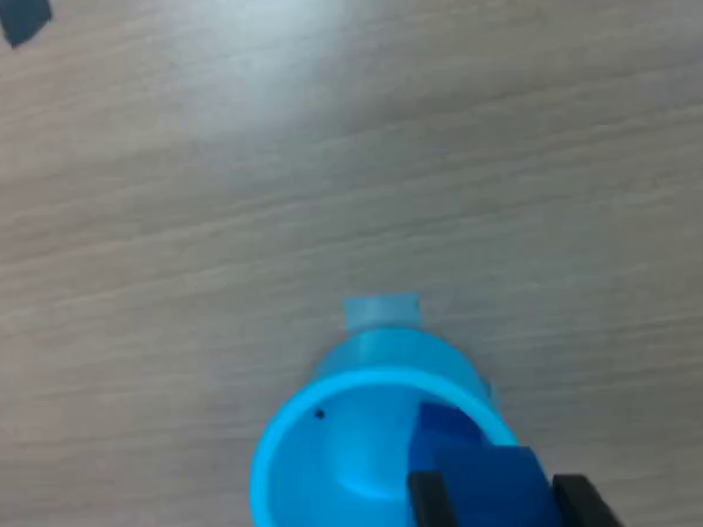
What distance is pixel column 677, row 159 from the camera at, in cm? Number only.
28.8

Where along the depth axis is pixel column 430, row 506, counting from the camera, in cm? Number only.
13.9

Give me the range from the camera to pixel column 690, row 499. (in cm) Number only.
32.1

How far is pixel column 170, row 50 away from pixel column 465, row 196, in cm? Number only.
13.5

